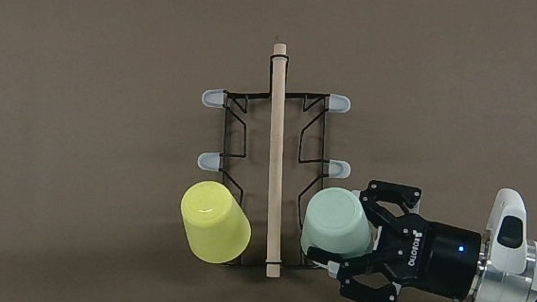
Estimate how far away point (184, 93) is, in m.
0.87
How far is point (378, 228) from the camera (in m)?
0.70
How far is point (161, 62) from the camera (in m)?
0.88
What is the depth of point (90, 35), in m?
0.88
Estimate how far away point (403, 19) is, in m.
0.88
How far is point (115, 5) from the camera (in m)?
0.89
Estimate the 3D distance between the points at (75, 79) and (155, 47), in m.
0.12
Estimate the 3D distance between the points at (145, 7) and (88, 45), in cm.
9.4
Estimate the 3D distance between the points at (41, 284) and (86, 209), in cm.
11.2
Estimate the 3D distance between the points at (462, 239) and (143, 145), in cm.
43.0
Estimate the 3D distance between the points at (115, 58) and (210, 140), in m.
0.17
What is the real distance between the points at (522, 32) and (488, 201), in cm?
23.6
